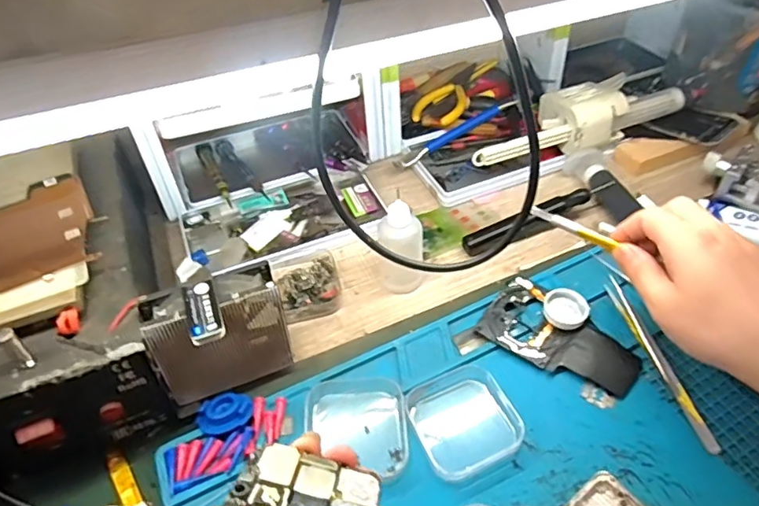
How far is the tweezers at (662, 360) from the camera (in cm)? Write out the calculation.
Edges: (608, 279), (718, 455)
Actual size across the line of sight ≈ 14.6 cm
Size in the image = √((718 - 608)² + (455 - 279)²) = 208 px
Focal length ≈ 540 px
Distance from the camera = focal length · actual size / size in the image = 540 · 14.6 / 208 = 37.9 cm
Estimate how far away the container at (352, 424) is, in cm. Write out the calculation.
Edges: (305, 429), (407, 430)
Actual size across the line of sight ≈ 6.5 cm
Size in the image = √((407 - 305)² + (430 - 429)²) = 102 px
Distance from the camera = focal length · actual size / size in the image = 540 · 6.5 / 102 = 34.4 cm
